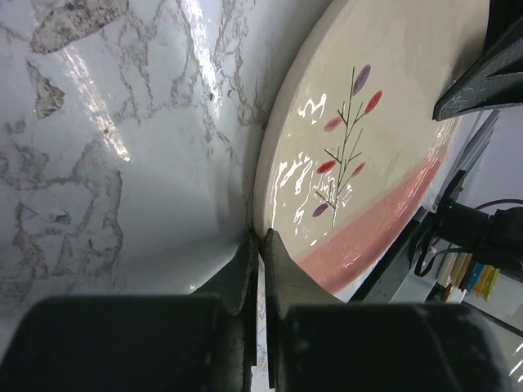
Say whether the cream-and-pink plate at (353,153) is less than 6.5 in from the pincer tips. Yes or no?
Answer:
Yes
